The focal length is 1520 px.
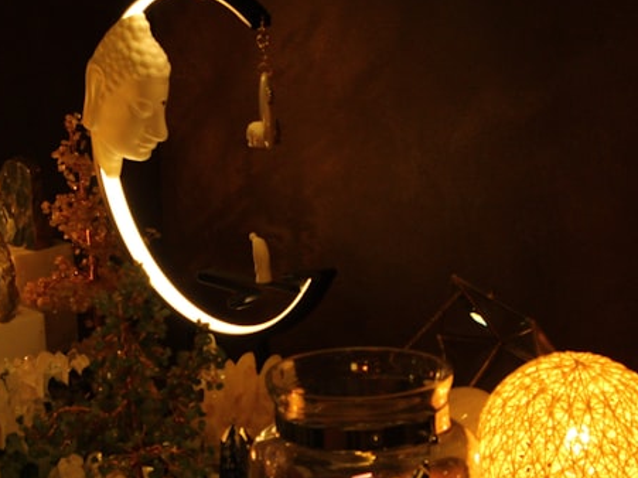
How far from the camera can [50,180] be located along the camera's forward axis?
3.56 m

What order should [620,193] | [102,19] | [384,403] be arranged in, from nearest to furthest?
1. [384,403]
2. [620,193]
3. [102,19]

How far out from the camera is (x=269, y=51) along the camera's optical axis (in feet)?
9.65

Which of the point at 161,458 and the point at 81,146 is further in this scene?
the point at 81,146

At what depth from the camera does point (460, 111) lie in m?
2.51

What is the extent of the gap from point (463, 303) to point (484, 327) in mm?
55

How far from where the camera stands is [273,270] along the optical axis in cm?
303

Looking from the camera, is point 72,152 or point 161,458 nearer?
point 161,458

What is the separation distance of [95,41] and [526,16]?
4.74ft

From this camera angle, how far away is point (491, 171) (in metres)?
2.47

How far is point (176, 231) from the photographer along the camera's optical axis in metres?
3.37

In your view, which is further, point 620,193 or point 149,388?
point 620,193

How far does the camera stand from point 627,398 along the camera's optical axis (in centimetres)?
171

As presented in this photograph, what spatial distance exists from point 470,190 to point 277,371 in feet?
2.75

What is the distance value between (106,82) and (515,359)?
31.4 inches

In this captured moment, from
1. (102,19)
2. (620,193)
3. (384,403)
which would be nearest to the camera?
(384,403)

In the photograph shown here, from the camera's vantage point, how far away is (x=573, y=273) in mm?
2329

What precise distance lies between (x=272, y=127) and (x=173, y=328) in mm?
711

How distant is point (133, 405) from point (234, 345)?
37.5 inches

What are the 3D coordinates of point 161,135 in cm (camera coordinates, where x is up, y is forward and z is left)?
(17, 252, 26)

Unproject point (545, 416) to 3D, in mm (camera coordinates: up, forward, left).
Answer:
(-197, 1705, -250)

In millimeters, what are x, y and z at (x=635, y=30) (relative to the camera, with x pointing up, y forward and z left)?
(291, 2166, -441)

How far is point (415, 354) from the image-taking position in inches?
71.4
